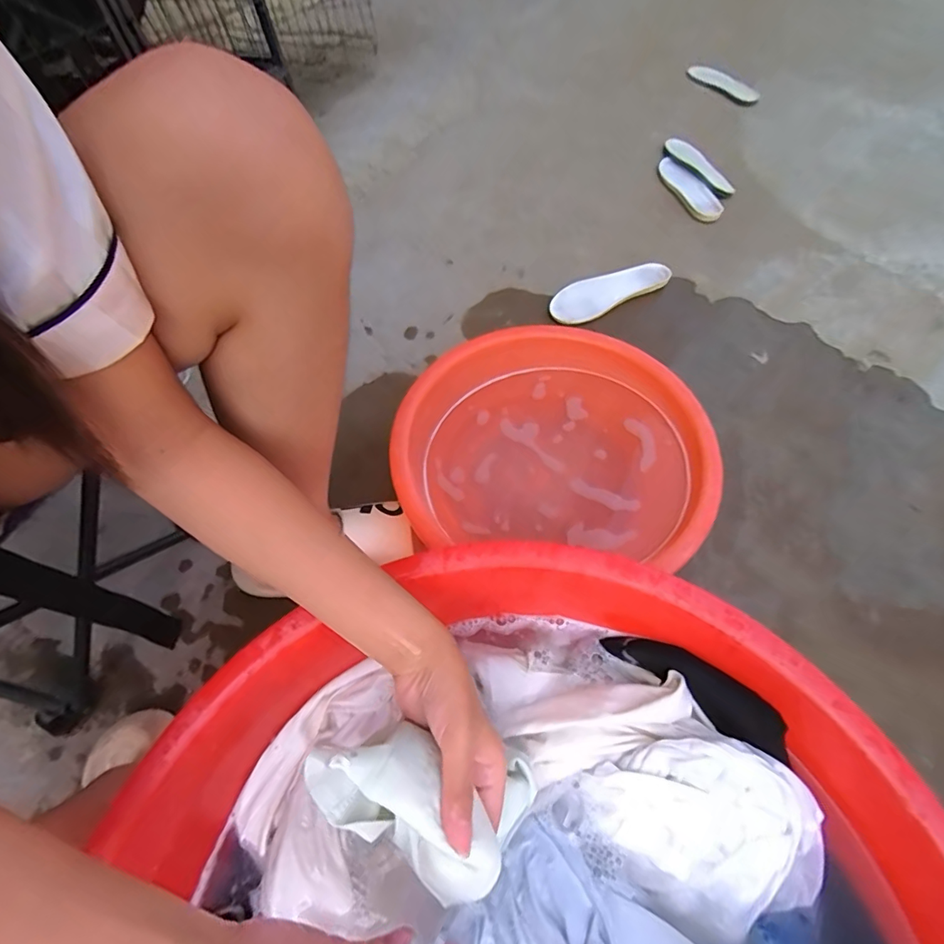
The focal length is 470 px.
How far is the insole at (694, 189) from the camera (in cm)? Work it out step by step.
Endpoints: (661, 158), (717, 220)
Actual size ≈ 17.6 cm
Size in the image = sqrt((717 - 661)^2 + (220 - 158)^2) = 84 px
Distance = focal length * actual size / size in the image = 470 * 17.6 / 84 = 98.5 cm
